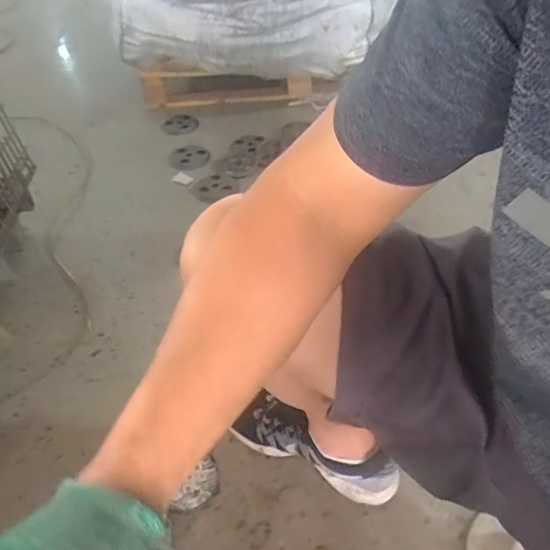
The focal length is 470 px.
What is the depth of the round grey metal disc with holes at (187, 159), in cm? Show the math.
Edges: (169, 161), (210, 154)
Physical span ≈ 13.1 cm
Span in the image = √((210 - 169)² + (161 - 154)²) = 42 px
Depth = focal length × physical span / span in the image = 470 × 13.1 / 42 = 146.6 cm
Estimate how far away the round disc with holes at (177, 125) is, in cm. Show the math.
Edges: (161, 127), (199, 121)
Physical span ≈ 13.6 cm
Span in the image = √((199 - 161)² + (127 - 121)²) = 38 px
Depth = focal length × physical span / span in the image = 470 × 13.6 / 38 = 168.2 cm
